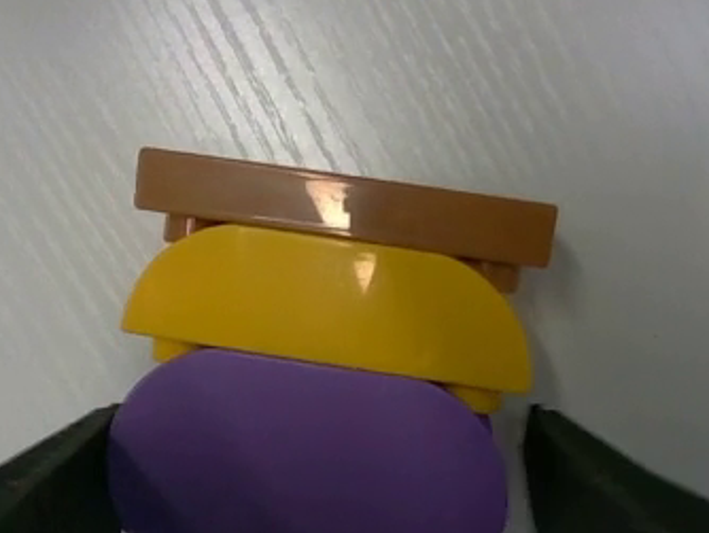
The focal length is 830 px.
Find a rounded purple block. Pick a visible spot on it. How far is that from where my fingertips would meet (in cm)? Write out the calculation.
Where the fingertips would meet: at (326, 434), depth ≈ 14.9 cm
Rounded purple block: at (336, 489), depth ≈ 12.7 cm
Ahead = object depth − fingertip depth = 12.7 − 14.9 = -2.2 cm
Right of the fingertips ≈ 0.2 cm
Down from the fingertips ≈ 0.6 cm
Total distance = √(ahead² + right² + down²) = √((-2.2)² + 0.2² + 0.6²) = 2.3 cm
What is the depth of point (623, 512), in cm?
9.7
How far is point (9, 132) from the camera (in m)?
0.159
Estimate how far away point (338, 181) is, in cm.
12.4
